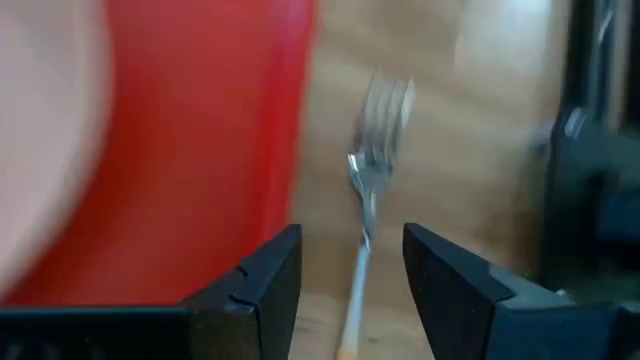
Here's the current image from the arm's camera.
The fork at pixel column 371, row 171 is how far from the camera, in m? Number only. 0.20
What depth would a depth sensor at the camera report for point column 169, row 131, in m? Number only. 0.16
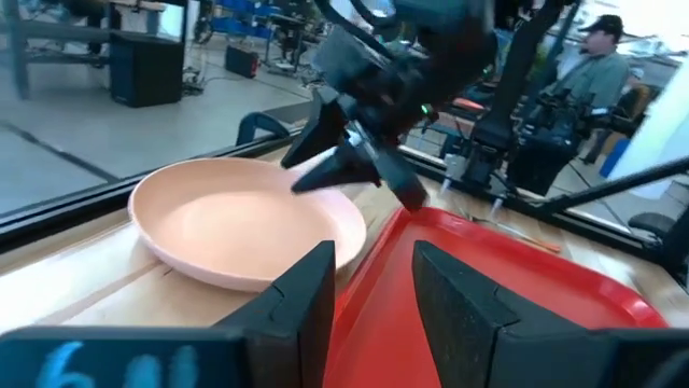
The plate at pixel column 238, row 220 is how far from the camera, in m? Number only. 0.42
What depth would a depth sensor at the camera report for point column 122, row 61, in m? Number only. 3.13
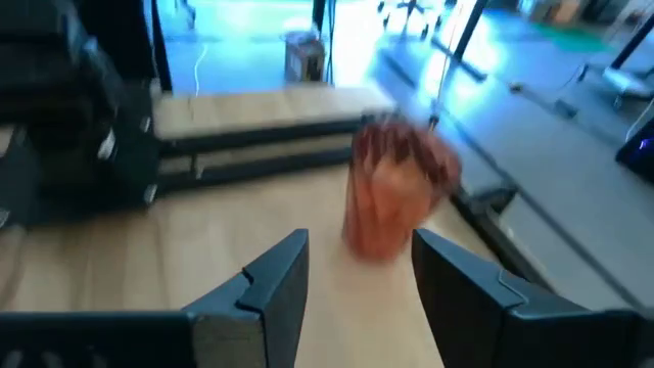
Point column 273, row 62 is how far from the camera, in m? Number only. 2.37
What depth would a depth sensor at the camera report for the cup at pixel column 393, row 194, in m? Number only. 0.26
